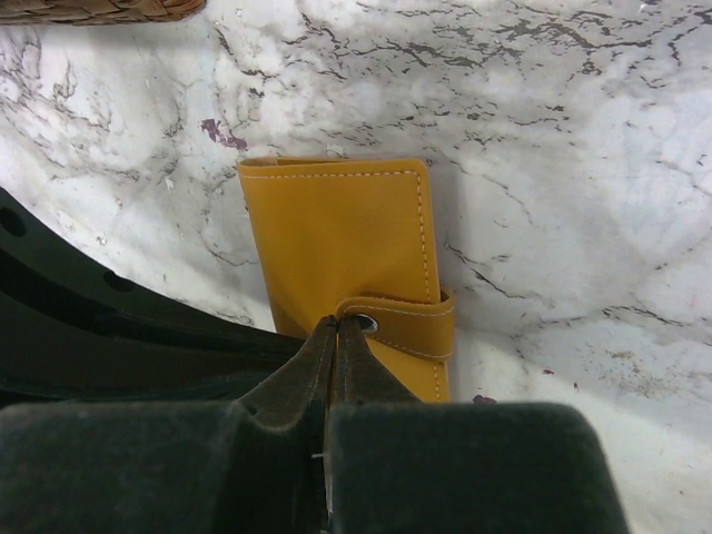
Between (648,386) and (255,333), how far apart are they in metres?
0.127

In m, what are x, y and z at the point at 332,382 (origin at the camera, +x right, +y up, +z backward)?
(-0.006, -0.023, -0.091)

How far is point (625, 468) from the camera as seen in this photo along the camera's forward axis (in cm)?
14.1

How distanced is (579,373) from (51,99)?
284 millimetres

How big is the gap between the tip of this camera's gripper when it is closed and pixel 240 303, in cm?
8.8

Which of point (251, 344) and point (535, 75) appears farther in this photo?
point (251, 344)

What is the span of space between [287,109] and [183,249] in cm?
10.9

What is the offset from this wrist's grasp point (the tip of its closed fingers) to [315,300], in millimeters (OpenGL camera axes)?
(-11, 8, -14)

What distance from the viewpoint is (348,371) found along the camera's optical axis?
3.78 inches

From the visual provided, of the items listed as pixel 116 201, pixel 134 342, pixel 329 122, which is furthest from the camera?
pixel 116 201

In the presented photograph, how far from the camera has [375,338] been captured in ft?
0.495

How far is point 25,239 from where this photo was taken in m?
0.112

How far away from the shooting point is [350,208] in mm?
138

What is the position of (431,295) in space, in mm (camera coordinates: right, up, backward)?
(22, -8, -137)

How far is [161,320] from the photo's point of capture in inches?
5.33

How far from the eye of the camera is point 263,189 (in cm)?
15.4

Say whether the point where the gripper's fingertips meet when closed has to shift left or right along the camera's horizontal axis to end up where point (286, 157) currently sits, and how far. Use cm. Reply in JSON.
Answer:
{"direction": "left", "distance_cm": 2.1}

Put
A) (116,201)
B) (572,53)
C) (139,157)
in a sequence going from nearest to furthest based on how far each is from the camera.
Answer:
(572,53) → (139,157) → (116,201)

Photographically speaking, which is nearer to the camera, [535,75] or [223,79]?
[535,75]

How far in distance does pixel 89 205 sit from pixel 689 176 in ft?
0.946

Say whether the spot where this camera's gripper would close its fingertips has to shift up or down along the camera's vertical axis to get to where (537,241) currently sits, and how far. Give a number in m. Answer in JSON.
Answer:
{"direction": "up", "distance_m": 0.028}

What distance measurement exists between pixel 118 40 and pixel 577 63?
0.601 ft

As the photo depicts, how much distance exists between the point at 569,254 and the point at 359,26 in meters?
0.089

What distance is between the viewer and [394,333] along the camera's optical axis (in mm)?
145

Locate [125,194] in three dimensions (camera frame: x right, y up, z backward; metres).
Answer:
(-0.127, 0.041, -0.234)

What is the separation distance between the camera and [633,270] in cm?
11.5

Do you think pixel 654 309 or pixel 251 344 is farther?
pixel 251 344
